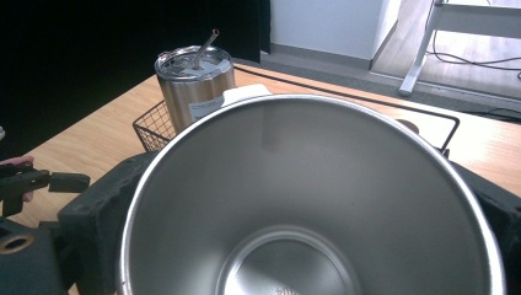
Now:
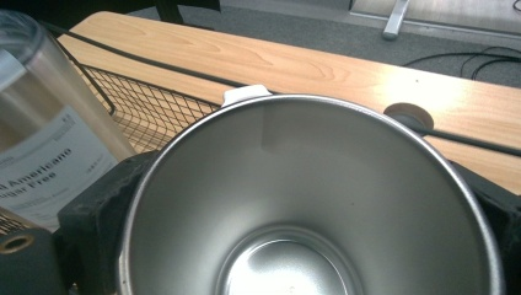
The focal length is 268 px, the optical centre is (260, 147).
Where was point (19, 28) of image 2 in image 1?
[222, 53]
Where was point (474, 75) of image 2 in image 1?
hidden
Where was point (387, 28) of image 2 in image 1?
[402, 87]
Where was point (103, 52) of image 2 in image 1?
hidden
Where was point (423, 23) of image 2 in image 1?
[435, 85]
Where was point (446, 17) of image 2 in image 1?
[456, 81]
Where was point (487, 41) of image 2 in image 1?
[493, 103]
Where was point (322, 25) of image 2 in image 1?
[345, 80]
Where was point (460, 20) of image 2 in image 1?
[468, 84]
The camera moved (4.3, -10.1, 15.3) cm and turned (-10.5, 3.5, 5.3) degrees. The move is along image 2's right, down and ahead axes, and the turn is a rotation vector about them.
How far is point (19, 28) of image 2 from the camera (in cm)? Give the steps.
Match in image 1: (222, 53)
Lens distortion: small
With the camera's turn undone = (222, 53) rotated by (10.5, -3.5, -5.3) degrees = (189, -3)
Disparity in x = 189 − 19 = 170 px
Pixels from centre = 189 − 260 = -71 px
Depth = (focal length × move right − pixels from centre × move ahead) ÷ disparity = (268 × 4.3 − (-71) × 15.3) ÷ 170 = (1152.4 − (-1086.3)) ÷ 170 = 2238.7 ÷ 170 = 13.2 cm
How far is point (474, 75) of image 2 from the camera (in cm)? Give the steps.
Match in image 1: hidden, so can't triangulate
Depth ≈ 118.2 cm
